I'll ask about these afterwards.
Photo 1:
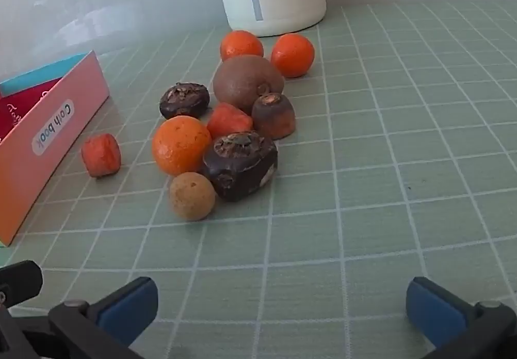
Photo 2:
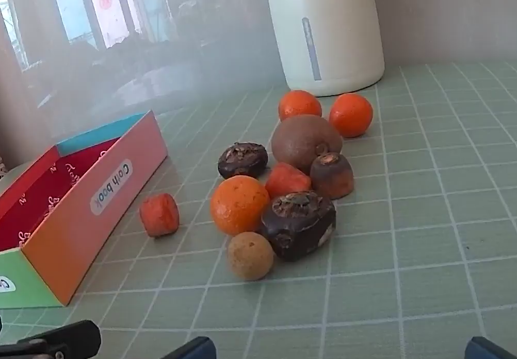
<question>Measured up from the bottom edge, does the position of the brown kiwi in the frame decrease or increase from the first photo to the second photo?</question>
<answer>decrease</answer>
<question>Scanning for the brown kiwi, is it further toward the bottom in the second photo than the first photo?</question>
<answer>yes</answer>
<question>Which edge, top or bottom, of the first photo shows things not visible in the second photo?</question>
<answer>bottom</answer>
